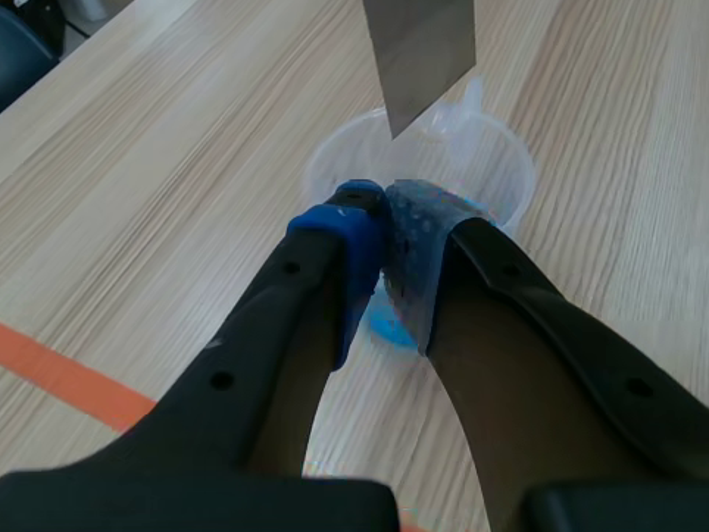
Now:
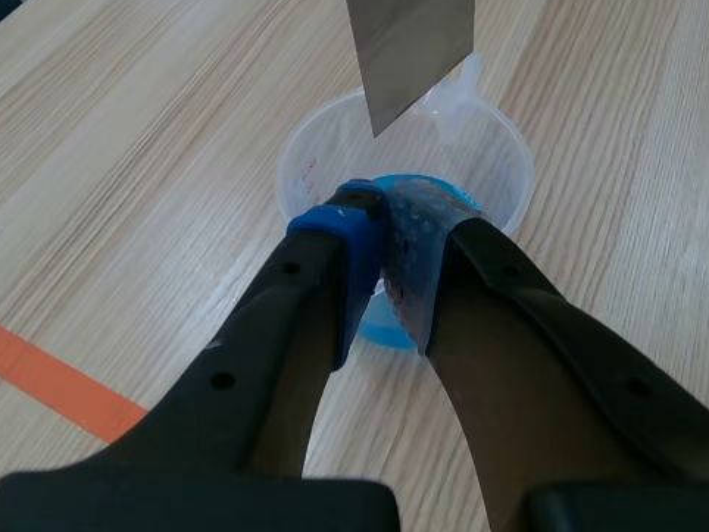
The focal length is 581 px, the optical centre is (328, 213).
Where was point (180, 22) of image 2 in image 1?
[205, 72]
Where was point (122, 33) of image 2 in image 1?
[153, 83]
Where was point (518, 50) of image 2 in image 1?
[519, 82]
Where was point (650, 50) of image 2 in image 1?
[643, 76]
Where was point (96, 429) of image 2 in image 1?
hidden
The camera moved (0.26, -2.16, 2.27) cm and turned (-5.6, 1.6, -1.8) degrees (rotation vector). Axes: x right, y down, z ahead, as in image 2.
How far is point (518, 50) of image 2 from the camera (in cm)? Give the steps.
Same point in image 1: (519, 82)
Lens distortion: small
Corrected for the turn = (519, 82) rotated by (5.6, -1.6, 1.8) degrees = (511, 28)
Shift in y = 28 − 50 = -22 px
Pixels from centre = 28 − 213 = -185 px
Depth = (focal length × move down − pixels from centre × move ahead) / shift = (581 × (-2.16) − (-185) × 2.27) / (-22) = (-1254.96 − (-419.95)) / (-22) = -835.01 / (-22) = 38.0 cm
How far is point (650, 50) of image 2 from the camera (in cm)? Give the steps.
Same point in image 1: (643, 76)
Lens distortion: small
Corrected for the turn = (643, 76) rotated by (5.6, -1.6, 1.8) degrees = (636, 27)
Shift in y = 27 − 50 = -23 px
Pixels from centre = 27 − 213 = -186 px
Depth = (focal length × move down − pixels from centre × move ahead) / shift = (581 × (-2.16) − (-186) × 2.27) / (-23) = (-1254.96 − (-422.22)) / (-23) = -832.74 / (-23) = 36.2 cm
